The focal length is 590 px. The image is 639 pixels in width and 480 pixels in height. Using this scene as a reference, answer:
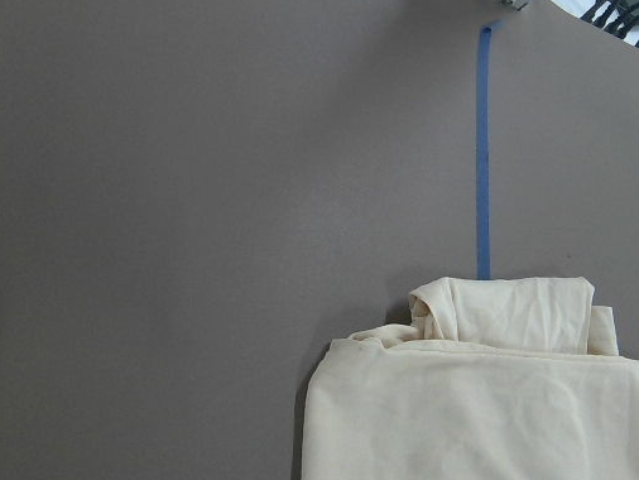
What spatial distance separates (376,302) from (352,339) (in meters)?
0.026

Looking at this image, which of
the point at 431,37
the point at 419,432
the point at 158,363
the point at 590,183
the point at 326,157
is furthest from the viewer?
the point at 590,183

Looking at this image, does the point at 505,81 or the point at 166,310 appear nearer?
the point at 166,310

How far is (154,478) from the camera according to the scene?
0.247 meters

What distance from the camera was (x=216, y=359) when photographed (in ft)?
0.892

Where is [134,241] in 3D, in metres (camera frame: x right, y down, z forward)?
(-0.085, 0.001, 0.271)

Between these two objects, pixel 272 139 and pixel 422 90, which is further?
pixel 422 90

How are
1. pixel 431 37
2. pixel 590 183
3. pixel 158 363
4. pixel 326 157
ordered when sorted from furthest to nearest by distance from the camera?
pixel 590 183, pixel 431 37, pixel 326 157, pixel 158 363

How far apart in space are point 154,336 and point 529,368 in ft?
0.694

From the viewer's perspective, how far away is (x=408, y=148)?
359 mm

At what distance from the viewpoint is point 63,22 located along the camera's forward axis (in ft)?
0.940

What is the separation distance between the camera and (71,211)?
0.263 meters

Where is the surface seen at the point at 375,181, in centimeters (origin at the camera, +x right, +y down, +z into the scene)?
(3.3, -3.4, 34.1)

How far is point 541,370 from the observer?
0.341 metres

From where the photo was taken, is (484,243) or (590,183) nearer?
(484,243)

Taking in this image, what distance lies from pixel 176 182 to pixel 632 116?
375mm

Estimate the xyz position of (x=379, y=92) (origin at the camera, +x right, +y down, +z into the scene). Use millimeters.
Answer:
(37, -91, 361)

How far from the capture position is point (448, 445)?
308 millimetres

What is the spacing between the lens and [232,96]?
0.315 meters

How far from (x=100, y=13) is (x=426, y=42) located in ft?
0.673

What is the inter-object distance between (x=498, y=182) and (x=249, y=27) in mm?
184

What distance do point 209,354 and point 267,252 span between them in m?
0.059

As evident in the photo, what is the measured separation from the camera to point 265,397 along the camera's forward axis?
0.909 feet
